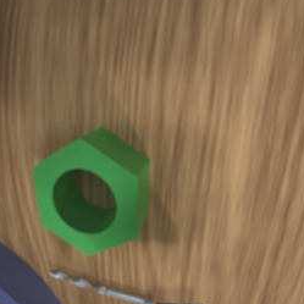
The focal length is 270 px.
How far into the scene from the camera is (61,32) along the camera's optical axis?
97 mm

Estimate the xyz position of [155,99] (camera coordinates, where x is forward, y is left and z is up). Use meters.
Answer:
(0.097, -0.001, 0.019)

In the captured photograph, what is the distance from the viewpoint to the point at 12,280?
11.7cm

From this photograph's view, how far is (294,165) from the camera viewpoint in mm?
93

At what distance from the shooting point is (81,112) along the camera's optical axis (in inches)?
4.07

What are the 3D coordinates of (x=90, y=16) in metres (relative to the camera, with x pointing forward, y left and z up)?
(0.093, 0.025, 0.051)

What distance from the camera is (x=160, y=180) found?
0.10 meters

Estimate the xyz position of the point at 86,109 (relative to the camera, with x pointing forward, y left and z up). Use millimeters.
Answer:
(103, 26, 17)

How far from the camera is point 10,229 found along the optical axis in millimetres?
127

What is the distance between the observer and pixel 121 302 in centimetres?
12.7

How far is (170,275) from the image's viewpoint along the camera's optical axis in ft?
0.38

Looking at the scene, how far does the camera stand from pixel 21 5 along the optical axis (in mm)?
96
